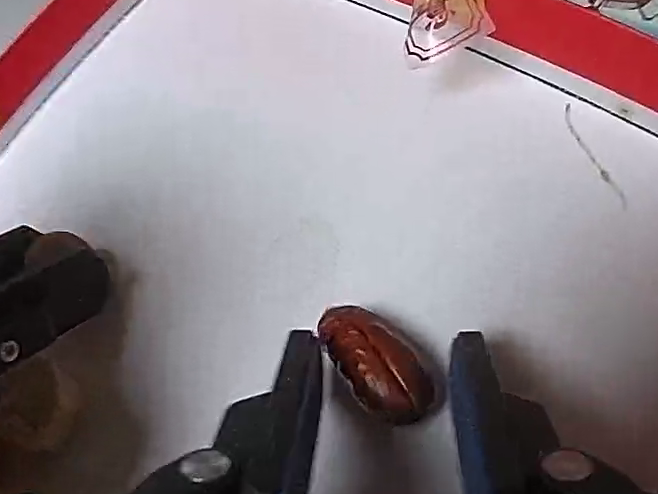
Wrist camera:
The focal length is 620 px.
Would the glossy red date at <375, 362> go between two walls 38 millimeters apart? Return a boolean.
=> true
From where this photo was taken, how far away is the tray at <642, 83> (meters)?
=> 0.138 meters
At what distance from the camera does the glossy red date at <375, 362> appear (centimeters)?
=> 12.3 centimeters
